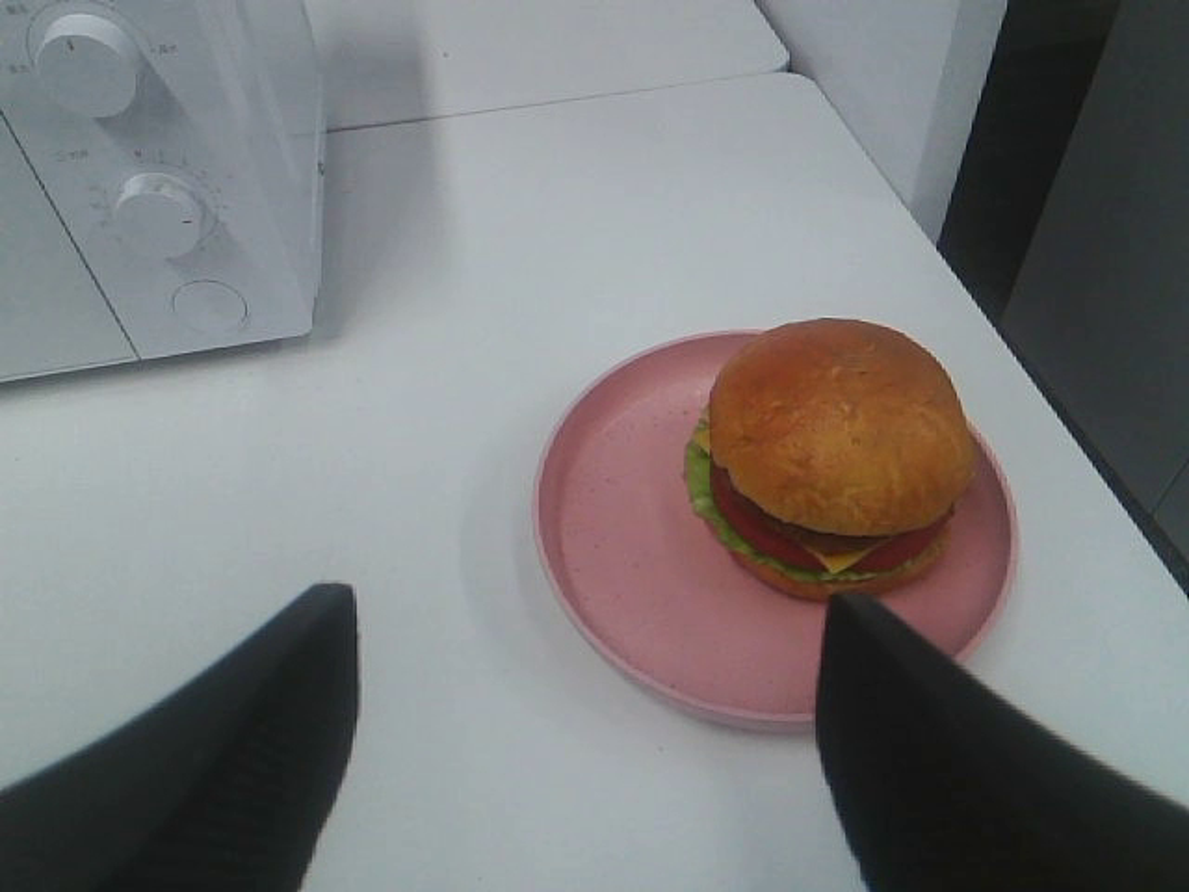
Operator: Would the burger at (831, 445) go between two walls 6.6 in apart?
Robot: Yes.
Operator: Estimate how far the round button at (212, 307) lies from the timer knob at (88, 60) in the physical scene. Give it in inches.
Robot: 5.6
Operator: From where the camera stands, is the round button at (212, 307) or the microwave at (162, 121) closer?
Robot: microwave
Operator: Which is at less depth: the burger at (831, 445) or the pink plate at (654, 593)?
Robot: burger
